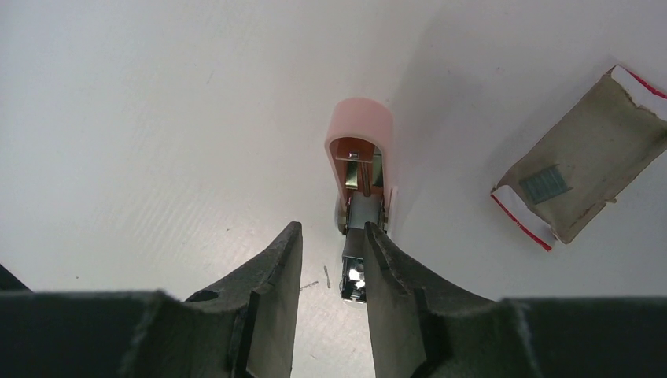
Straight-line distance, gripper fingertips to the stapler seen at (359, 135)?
55 millimetres

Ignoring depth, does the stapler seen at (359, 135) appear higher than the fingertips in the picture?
yes

